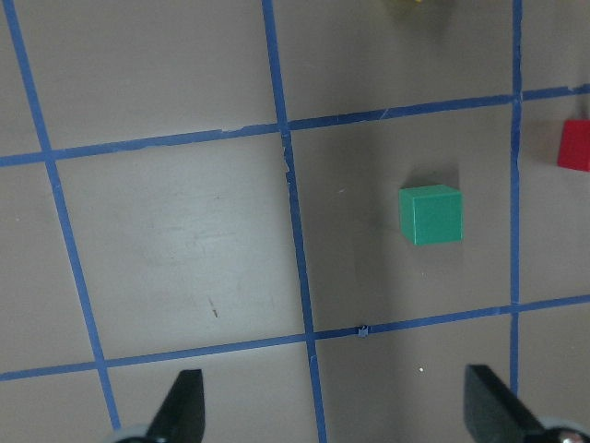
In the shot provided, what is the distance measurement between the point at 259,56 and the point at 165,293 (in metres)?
0.267

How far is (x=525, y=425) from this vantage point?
110 mm

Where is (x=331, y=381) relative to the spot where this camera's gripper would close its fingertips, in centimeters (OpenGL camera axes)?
(2.8, -13.0, -34.5)

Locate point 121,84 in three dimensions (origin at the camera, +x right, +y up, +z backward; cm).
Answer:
(-17.1, 13.5, -41.6)

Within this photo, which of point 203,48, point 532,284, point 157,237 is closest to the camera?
point 203,48

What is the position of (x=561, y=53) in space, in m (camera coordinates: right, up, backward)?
(0.267, 0.170, -0.429)

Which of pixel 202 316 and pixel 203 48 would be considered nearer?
pixel 203 48

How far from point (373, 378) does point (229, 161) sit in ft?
0.995

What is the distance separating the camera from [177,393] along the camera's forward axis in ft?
0.415

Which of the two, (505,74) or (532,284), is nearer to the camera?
(505,74)

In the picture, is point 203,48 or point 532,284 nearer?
point 203,48

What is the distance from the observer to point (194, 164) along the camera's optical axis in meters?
0.438

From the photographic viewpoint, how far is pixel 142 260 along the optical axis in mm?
459

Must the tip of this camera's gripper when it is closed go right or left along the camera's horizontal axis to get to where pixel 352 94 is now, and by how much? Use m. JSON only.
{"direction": "right", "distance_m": 0.043}

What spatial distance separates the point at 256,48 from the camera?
414mm

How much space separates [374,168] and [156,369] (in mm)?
334

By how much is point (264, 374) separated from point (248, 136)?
273mm

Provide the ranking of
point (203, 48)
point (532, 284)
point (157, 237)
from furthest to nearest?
point (532, 284) > point (157, 237) > point (203, 48)

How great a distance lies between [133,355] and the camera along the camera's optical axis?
48.5cm

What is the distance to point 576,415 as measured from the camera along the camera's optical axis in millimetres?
536

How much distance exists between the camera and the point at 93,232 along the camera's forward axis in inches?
17.68

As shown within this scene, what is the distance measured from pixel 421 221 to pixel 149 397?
0.367 m

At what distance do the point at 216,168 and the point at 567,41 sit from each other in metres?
0.376

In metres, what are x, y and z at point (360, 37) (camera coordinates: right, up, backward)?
(0.062, 0.181, -0.416)

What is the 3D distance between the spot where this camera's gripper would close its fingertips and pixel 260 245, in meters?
0.308

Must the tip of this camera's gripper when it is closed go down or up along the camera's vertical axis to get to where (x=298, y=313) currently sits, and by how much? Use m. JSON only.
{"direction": "down", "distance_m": 0.044}

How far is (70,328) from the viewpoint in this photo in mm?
473
